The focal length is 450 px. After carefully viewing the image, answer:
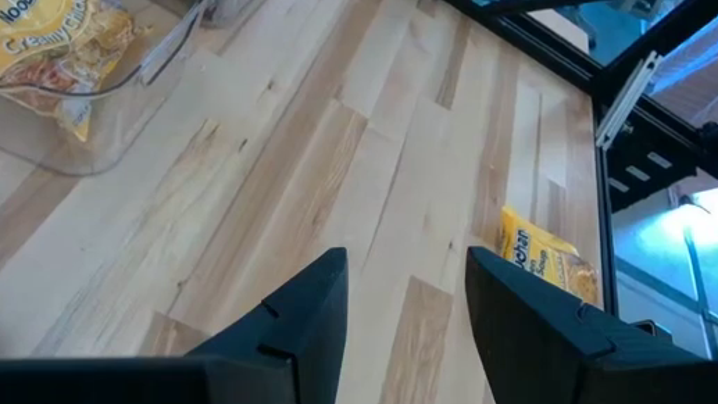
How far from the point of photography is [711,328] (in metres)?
1.998

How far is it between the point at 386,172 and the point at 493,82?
261 mm

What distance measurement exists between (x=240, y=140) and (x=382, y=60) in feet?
0.719

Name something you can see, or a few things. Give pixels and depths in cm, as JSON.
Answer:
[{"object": "yellow packet", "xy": [549, 258], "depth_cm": 44.0}]

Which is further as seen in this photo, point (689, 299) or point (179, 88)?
point (689, 299)

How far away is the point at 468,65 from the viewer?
0.602m

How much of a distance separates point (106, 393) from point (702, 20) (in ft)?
2.537

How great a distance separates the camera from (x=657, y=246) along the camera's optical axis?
2134 mm

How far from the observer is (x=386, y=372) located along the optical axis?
351 mm

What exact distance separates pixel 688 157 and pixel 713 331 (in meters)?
1.761

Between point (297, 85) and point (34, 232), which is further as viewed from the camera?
point (297, 85)

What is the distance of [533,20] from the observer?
69.9 cm

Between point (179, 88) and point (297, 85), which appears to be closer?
point (179, 88)

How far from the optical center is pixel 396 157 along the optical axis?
46.5cm

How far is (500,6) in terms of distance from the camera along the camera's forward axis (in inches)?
25.45

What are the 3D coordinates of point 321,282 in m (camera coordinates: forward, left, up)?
(0.085, 0.007, -0.015)

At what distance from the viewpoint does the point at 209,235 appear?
0.344 meters

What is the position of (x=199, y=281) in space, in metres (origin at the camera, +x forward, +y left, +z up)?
(0.325, 0.115, -0.057)
